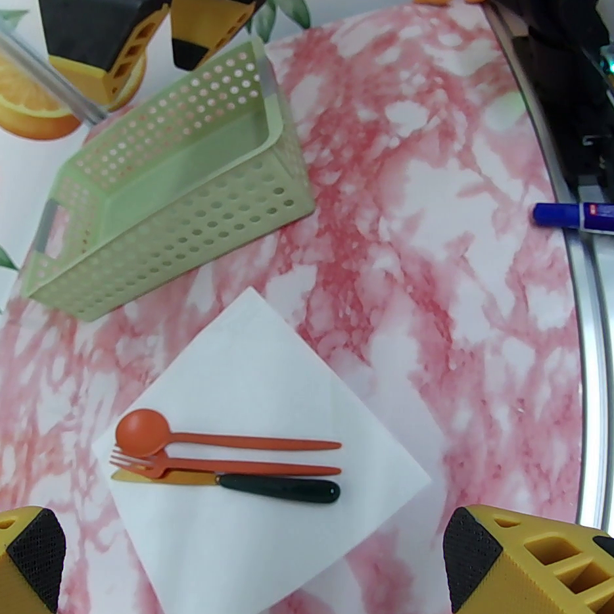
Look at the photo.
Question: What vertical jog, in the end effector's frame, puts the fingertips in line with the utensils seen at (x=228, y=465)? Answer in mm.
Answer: In the tool frame, the vertical correction needed to align with the utensils seen at (x=228, y=465) is 129mm down.

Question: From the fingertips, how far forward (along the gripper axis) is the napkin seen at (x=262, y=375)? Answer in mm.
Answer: 191mm in the pointing direction.

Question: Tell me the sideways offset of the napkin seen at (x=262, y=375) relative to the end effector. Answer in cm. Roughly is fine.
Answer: Roughly 2cm to the right for the napkin seen at (x=262, y=375).

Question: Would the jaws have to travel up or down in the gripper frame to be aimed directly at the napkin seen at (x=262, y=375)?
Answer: In the tool frame, pointing straight at the napkin seen at (x=262, y=375) requires the gripper to move down.

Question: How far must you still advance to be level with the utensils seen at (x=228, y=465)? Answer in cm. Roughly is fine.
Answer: Roughly 14cm ahead of the tips.

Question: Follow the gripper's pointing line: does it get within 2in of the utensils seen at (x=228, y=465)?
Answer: no

